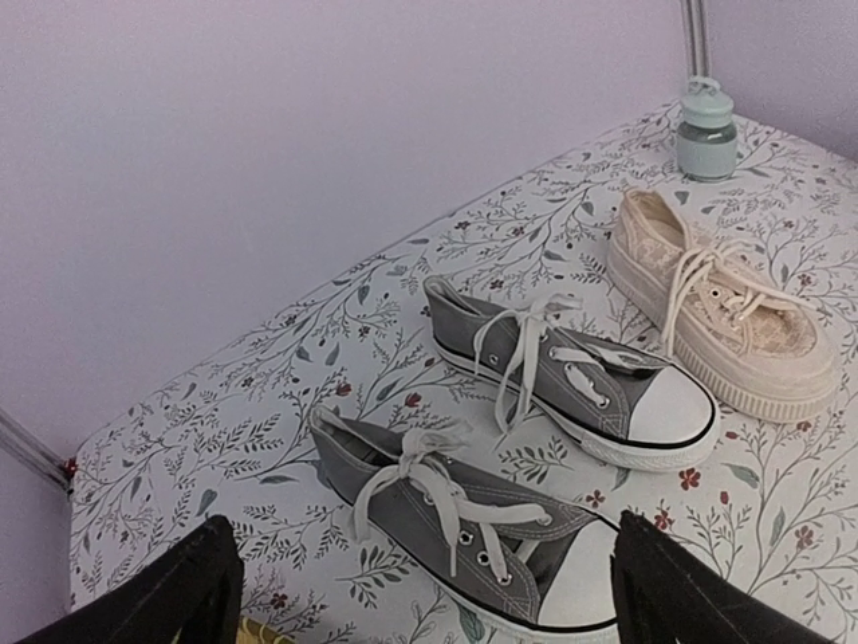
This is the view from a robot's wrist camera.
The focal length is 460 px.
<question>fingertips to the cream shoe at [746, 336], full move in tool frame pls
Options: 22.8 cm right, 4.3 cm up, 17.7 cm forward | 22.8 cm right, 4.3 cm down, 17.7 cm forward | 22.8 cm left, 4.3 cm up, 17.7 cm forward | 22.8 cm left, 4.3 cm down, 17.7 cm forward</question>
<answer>22.8 cm right, 4.3 cm down, 17.7 cm forward</answer>
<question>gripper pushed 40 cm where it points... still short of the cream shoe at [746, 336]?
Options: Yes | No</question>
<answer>No</answer>
